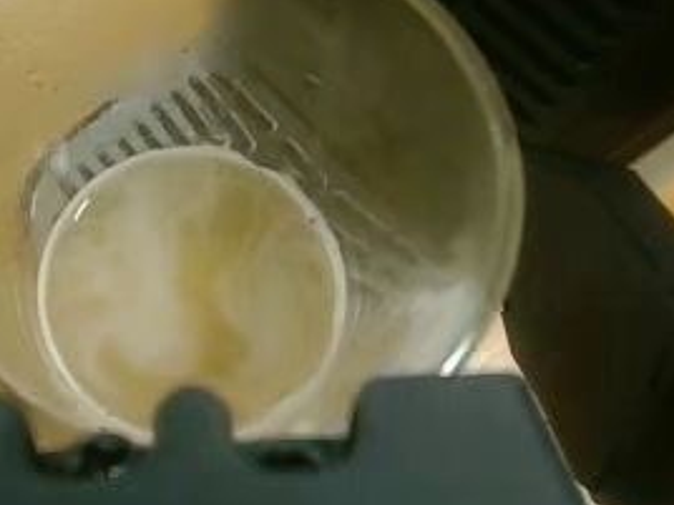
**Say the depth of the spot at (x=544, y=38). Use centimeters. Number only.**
11.3

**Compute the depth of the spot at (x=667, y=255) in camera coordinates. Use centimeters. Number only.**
8.9

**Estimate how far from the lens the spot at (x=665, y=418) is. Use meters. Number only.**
0.088

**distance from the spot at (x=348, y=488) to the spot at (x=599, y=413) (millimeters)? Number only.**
51

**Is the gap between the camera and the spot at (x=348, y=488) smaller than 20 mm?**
No

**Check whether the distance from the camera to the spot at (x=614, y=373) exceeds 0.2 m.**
No

